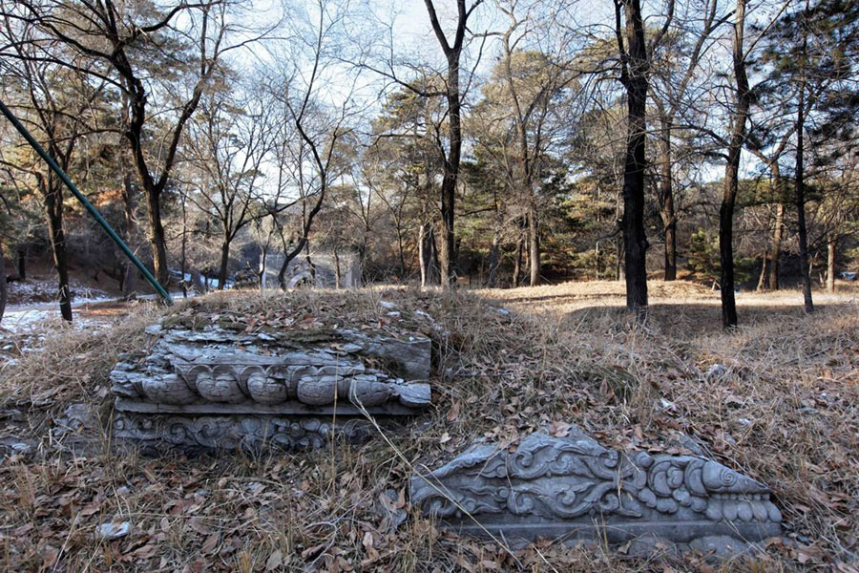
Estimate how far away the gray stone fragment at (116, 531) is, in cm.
244.1
